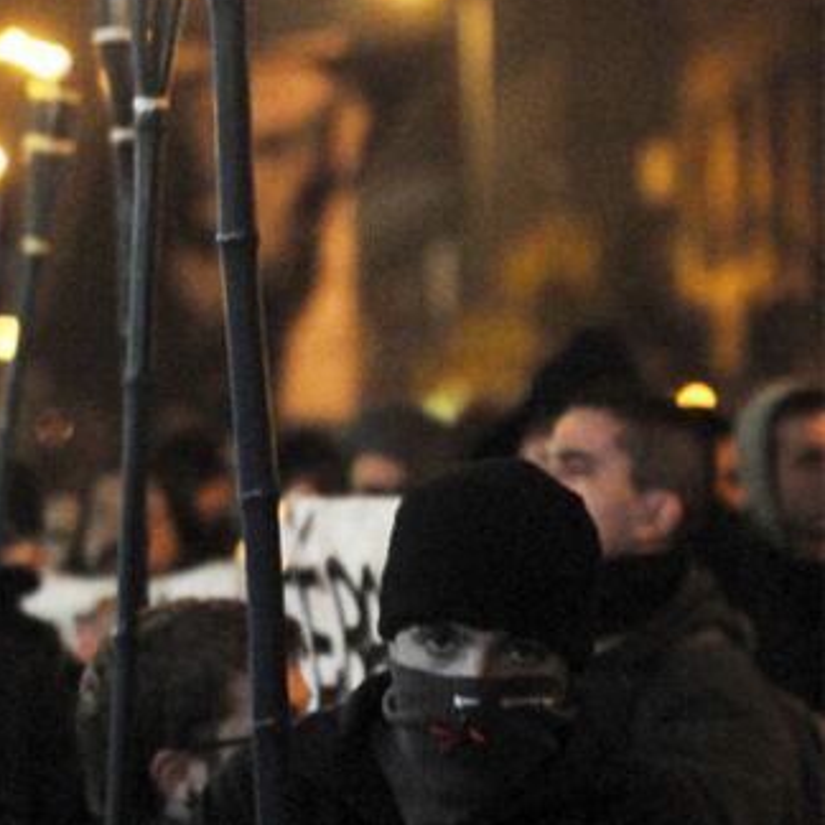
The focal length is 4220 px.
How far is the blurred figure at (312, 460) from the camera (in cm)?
1506.2
